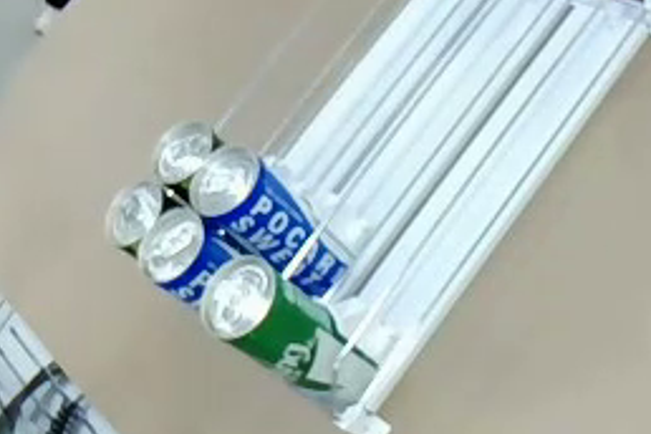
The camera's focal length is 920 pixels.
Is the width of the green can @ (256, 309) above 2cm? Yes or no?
Yes
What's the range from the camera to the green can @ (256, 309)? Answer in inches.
The depth is 20.0in.
